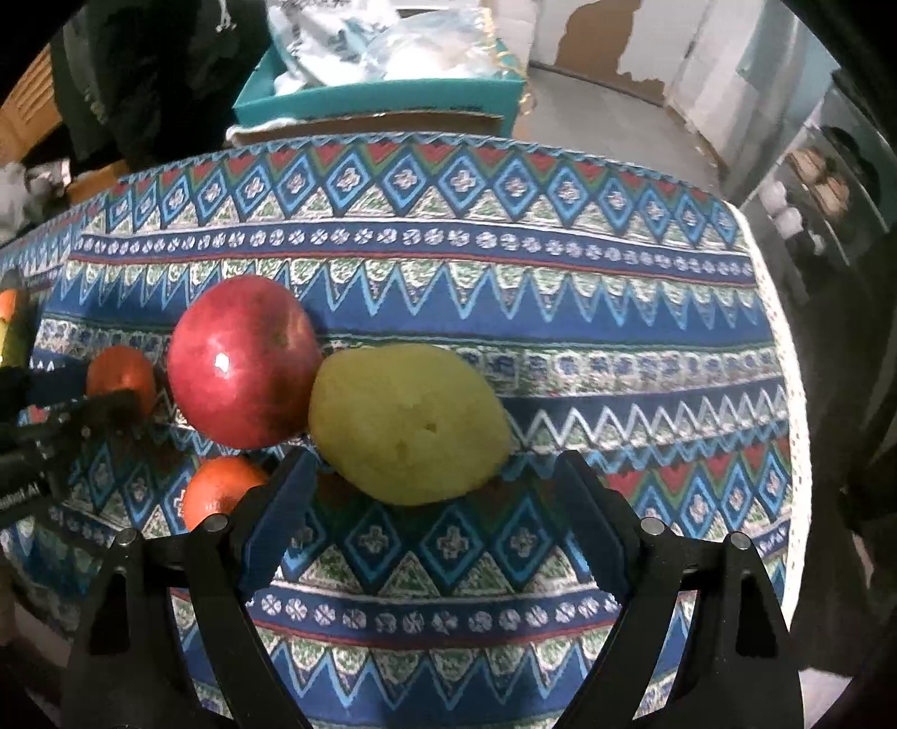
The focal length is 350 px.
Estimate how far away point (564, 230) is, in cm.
19.8
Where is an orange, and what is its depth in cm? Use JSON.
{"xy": [219, 481], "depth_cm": 11.5}
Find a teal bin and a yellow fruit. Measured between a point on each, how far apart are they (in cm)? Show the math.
Teal bin: pixel (496, 97), depth: about 31.4 cm
Yellow fruit: pixel (409, 424), depth: about 11.1 cm
Offset across the image: about 34.1 cm
Depth offset = 31.4 - 11.1 = 20.3 cm
Total distance = sqrt(offset across the image^2 + depth offset^2) = sqrt(34.1^2 + 20.3^2) = 39.7 cm
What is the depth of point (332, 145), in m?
0.20
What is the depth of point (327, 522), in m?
0.15
